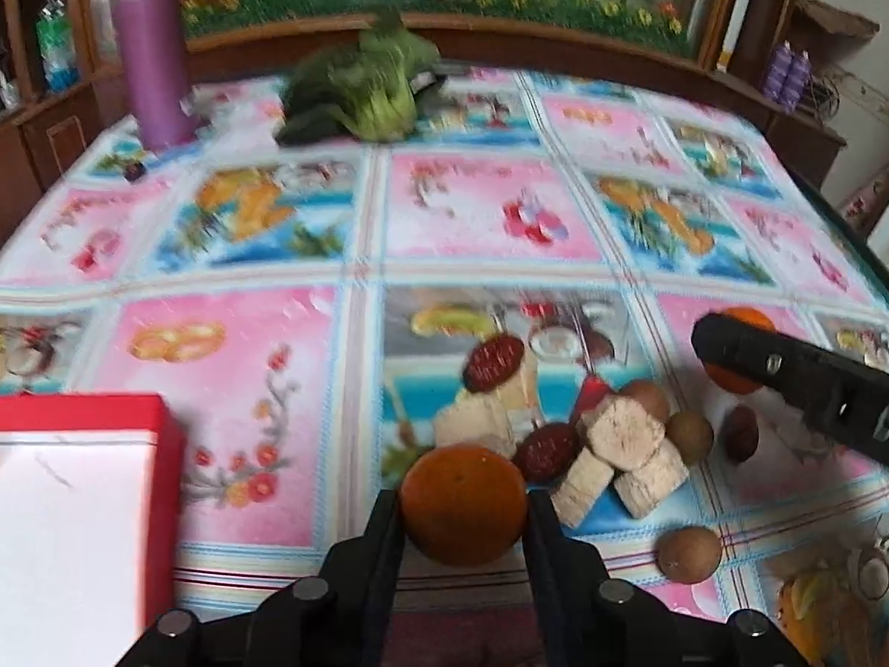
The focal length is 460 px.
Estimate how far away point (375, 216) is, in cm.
25.6
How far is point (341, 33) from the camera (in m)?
0.842
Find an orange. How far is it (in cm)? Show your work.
Location: (463, 498)
Edge pixels: (402, 510), (525, 499)
Size in pixels = √((525 − 402)² + (510 − 499)²) = 123 px
Actual size ≈ 3.0 cm
Depth = focal length × actual size ÷ size in pixels = 460 × 3.0 ÷ 123 = 11.2 cm
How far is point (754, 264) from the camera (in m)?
0.281
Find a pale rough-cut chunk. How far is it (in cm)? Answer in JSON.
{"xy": [641, 489], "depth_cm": 14.7}
